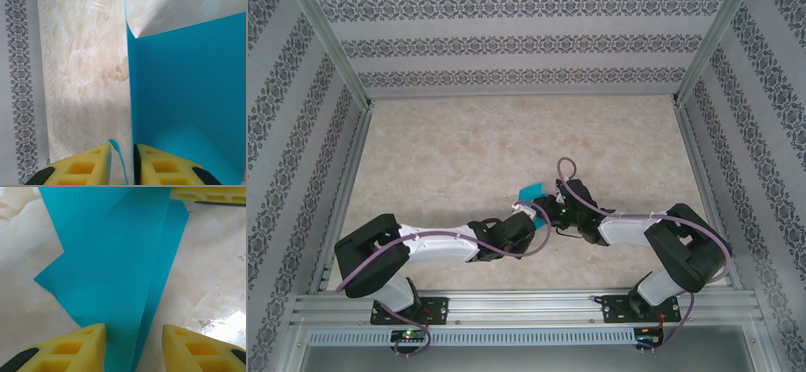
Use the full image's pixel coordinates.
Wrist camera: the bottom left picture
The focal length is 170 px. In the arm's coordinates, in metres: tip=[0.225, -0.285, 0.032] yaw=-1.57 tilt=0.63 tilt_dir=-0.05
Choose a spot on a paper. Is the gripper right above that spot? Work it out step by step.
Paper: at (115, 265)
Going straight down, the gripper lands at: (133, 328)
Error right in the picture ~ -0.012 m
Error up in the picture ~ 0.041 m
Picture right, in the arm's axes = (cos(yaw), sin(yaw)) = (cos(-1.57), sin(-1.57)) = (0.001, -1.000)
Picture up, in the arm's axes = (-sin(yaw), cos(yaw)) = (1.000, 0.001)
Move = error right * picture right + error up * picture up = -0.012 * (0.001, -1.000) + 0.041 * (1.000, 0.001) = (0.041, 0.012) m
New position = tip + move = (0.225, -0.285) + (0.041, 0.012) = (0.266, -0.273) m
Distance to move = sqrt(0.041**2 + 0.012**2) = 0.043 m
Lined up (within 0.02 m)? 0.043 >= 0.02, so no
